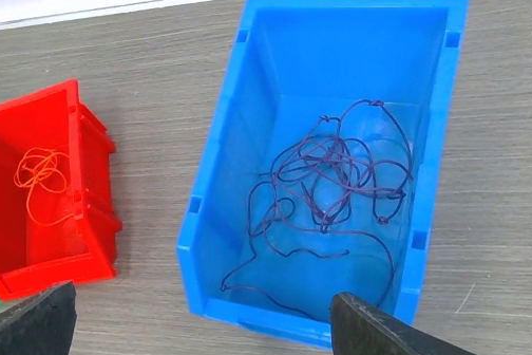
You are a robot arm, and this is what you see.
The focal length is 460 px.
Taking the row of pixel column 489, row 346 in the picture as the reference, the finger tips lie above it.
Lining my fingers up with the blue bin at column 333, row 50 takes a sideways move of 10 centimeters right.
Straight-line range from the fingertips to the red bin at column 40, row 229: 37 centimeters.
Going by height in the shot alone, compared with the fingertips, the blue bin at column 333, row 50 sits higher.
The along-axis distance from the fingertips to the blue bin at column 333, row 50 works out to 26 centimeters.
